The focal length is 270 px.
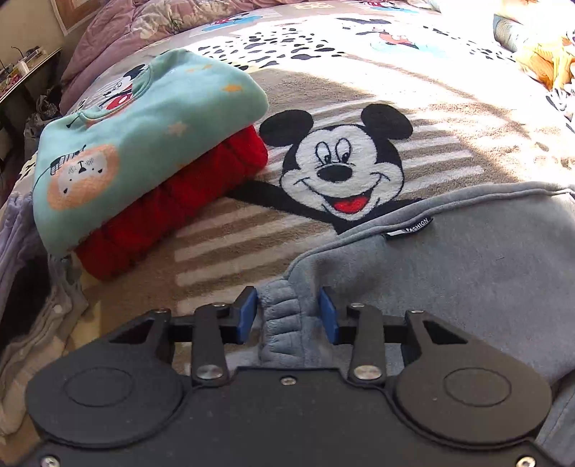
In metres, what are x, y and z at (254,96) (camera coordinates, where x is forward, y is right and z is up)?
(0.187, -0.026, 0.104)

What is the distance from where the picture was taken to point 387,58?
1.238ft

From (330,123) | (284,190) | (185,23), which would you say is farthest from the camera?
(185,23)

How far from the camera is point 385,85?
31.7cm

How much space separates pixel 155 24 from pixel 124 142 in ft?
3.308

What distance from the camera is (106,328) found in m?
0.172

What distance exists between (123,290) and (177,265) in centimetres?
5.6

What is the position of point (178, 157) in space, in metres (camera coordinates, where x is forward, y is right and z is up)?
(0.176, -0.080, 0.053)

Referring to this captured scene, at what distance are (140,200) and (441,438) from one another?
0.214 m

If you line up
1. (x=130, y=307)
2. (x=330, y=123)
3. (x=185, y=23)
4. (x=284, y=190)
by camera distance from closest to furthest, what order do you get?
(x=130, y=307), (x=284, y=190), (x=330, y=123), (x=185, y=23)

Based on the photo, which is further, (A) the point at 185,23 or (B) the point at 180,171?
(A) the point at 185,23

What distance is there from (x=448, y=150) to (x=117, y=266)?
0.332 metres

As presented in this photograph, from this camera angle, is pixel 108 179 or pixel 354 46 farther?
pixel 354 46

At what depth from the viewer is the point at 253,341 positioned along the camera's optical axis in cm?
15.6

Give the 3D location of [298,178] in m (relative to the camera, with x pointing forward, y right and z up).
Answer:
(0.235, 0.008, 0.047)

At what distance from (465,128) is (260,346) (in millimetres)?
319

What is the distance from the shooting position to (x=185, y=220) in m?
0.222

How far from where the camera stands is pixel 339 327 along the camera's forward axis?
94mm

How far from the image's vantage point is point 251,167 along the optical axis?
23.3 centimetres

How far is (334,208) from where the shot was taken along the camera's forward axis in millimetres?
213

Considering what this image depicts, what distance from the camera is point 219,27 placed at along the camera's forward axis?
65.1cm

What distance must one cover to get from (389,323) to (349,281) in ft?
0.232
